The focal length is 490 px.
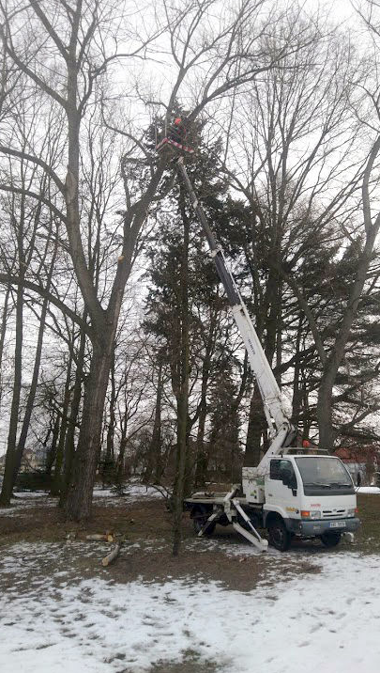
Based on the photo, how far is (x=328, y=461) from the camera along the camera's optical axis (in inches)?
426

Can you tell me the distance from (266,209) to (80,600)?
15.4 meters

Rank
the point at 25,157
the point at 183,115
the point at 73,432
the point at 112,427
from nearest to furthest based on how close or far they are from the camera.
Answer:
the point at 25,157, the point at 183,115, the point at 73,432, the point at 112,427

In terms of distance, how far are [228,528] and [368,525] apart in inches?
156

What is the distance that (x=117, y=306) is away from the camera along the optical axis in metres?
14.1

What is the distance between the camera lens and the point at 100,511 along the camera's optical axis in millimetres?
16639

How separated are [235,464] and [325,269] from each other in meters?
8.21

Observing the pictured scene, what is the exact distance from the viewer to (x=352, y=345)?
1868 cm

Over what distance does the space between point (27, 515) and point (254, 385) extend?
29.4ft

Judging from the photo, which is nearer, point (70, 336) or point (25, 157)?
point (25, 157)

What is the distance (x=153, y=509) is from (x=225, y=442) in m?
3.62

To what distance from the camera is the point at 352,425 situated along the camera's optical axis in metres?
16.2

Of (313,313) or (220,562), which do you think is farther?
(313,313)

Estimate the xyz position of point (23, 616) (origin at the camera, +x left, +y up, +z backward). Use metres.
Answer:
(2.05, -3.45, -6.10)

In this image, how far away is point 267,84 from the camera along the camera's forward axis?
1922 centimetres

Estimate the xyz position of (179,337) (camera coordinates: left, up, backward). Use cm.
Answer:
(22, -3, -1057)

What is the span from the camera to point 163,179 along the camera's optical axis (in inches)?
666

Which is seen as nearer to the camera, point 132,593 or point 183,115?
point 132,593

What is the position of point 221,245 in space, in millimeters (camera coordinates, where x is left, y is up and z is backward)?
(-1265, 3578, -19533)

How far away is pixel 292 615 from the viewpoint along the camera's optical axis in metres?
6.11

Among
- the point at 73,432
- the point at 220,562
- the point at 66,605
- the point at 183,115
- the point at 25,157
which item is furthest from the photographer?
the point at 73,432

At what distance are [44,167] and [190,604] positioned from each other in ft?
35.4

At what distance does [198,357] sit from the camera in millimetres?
15837
